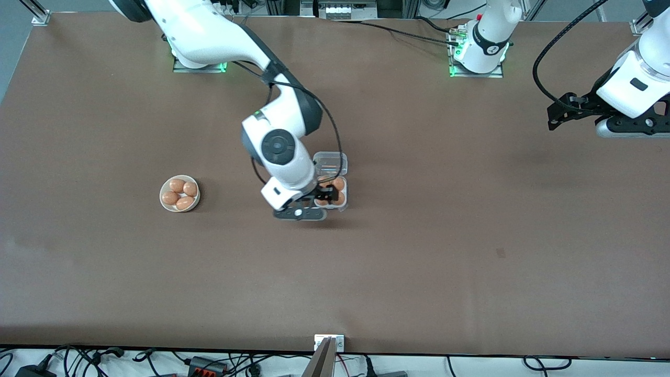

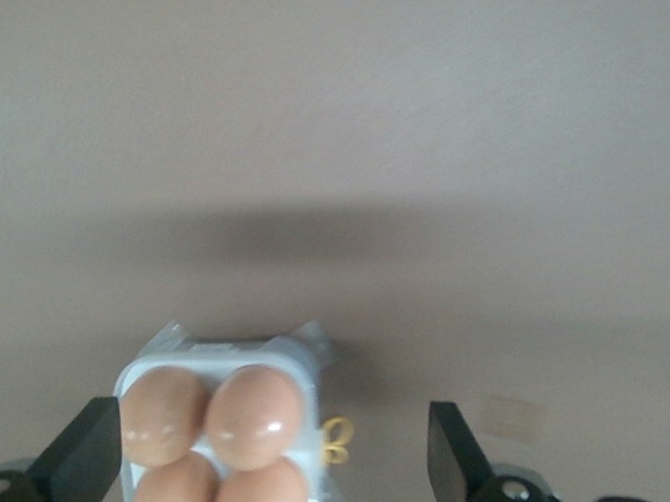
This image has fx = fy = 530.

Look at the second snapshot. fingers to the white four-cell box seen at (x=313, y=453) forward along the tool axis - 8 cm.
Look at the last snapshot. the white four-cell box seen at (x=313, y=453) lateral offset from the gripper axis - Right by 1 cm.
